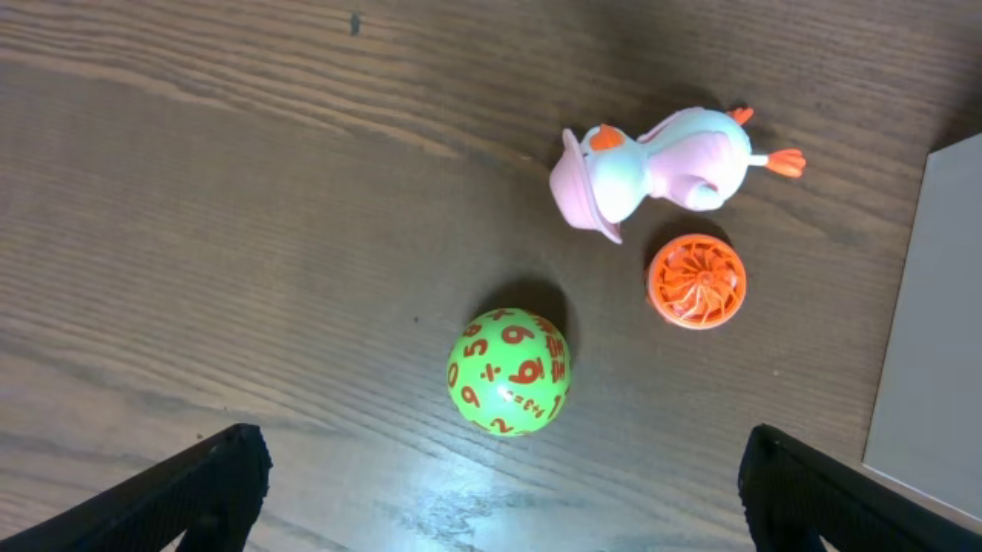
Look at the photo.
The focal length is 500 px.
> narrower than 2 centimetres, the orange toy at (697,275)? Answer yes or no.
No.
> Looking at the green ball at (510,368), how wide is it? Answer in cm.
6.0 centimetres.
